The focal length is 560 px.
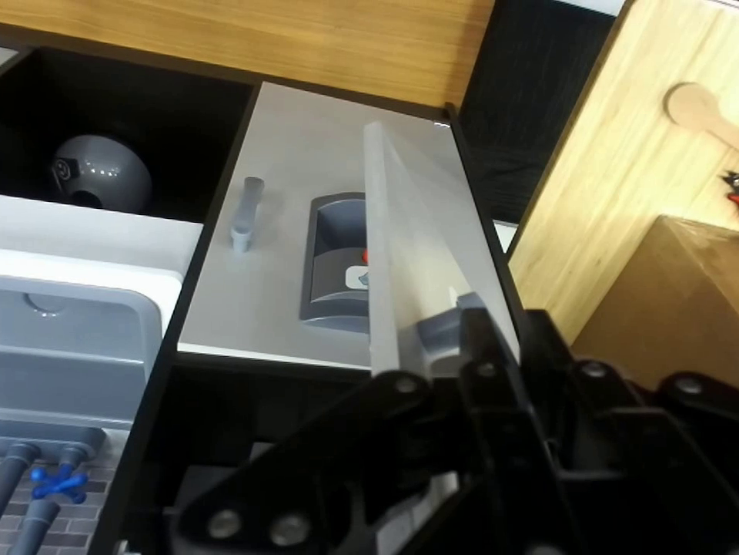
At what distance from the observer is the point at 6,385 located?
1.891 feet

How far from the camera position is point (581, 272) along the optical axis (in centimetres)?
69.3

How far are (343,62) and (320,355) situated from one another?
0.585 meters

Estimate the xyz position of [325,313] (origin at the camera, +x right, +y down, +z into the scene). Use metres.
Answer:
(-0.035, 0.028, 0.451)

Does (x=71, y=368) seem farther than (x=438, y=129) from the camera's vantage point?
No

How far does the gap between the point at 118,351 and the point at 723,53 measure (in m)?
0.669

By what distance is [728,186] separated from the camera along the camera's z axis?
0.604 meters

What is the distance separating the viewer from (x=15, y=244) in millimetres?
461

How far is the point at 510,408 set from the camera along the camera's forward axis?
0.343ft

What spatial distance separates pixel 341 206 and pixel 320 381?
8.60 inches

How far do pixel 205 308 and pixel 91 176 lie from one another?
498mm

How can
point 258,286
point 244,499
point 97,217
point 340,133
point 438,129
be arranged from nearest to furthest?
point 244,499
point 258,286
point 97,217
point 340,133
point 438,129

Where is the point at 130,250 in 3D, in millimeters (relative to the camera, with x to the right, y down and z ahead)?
(-198, -23, 486)

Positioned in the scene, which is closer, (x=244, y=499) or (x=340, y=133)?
(x=244, y=499)

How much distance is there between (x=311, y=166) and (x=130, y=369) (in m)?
0.293

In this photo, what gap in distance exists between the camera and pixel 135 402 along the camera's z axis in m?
0.581

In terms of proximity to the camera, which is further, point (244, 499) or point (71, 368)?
point (71, 368)

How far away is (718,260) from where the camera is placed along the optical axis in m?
0.570

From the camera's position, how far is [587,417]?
0.110m

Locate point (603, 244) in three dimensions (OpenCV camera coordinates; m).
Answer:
(0.283, -0.039, 0.664)

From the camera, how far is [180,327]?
1.416ft

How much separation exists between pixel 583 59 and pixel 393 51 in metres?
0.559

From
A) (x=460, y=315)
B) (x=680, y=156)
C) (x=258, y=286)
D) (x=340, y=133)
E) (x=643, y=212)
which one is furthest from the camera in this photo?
(x=340, y=133)
